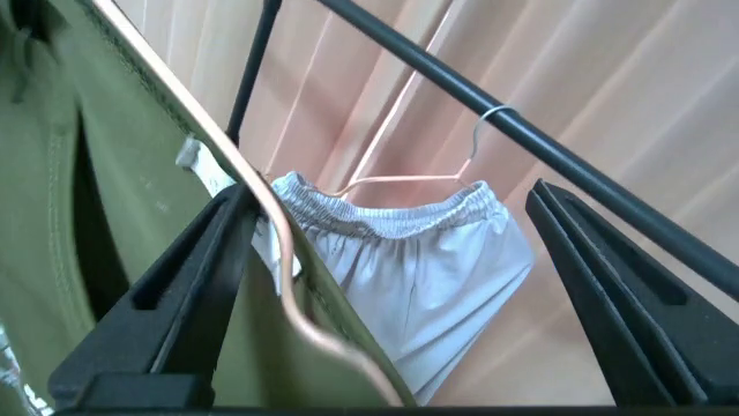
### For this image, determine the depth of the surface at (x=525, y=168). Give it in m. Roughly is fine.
0.58 m

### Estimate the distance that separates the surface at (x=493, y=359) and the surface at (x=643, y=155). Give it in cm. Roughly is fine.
46 cm

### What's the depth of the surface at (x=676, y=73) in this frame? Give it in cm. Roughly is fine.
45 cm

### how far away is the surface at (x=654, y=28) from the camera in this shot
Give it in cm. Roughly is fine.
45 cm

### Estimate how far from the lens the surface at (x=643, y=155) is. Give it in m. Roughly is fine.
0.50 m

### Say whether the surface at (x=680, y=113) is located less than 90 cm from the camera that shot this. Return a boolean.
true

